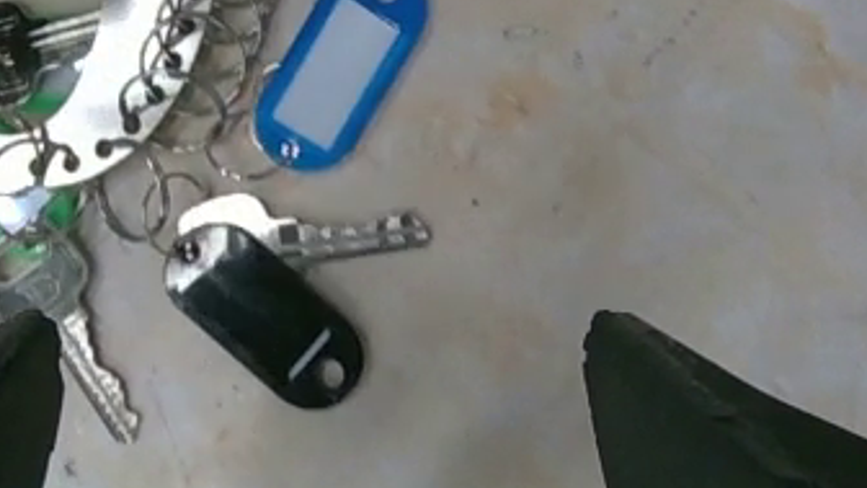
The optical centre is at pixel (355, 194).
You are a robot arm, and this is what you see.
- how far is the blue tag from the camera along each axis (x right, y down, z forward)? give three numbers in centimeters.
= (0.1, -3.3, 21.3)
